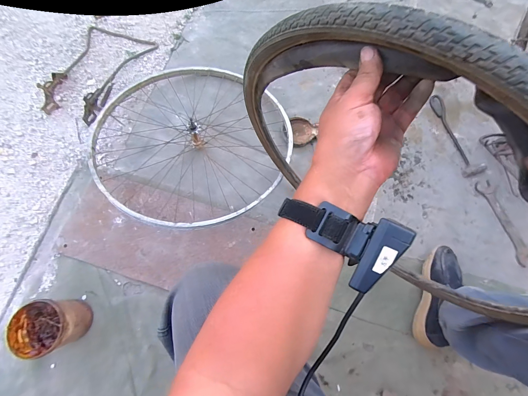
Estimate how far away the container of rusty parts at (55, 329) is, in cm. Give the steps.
Edges: (7, 346), (90, 306)
True size: about 23.1 cm
Size in pixels = sqrt((90 - 7)^2 + (346 - 306)^2) = 92 px
Focal length: about 280 px
Depth = focal length * true size / size in pixels = 280 * 23.1 / 92 = 70.3 cm
